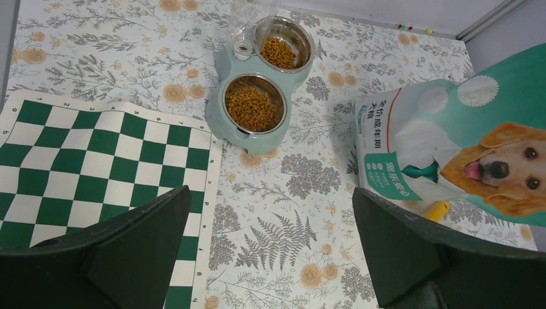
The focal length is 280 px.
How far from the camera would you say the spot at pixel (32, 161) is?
~389 millimetres

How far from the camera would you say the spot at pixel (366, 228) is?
~130 millimetres

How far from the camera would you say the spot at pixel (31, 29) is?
~460 millimetres

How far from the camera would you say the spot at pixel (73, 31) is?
~481 millimetres

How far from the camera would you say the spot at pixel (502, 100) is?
~326 millimetres

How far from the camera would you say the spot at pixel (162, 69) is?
~514 millimetres

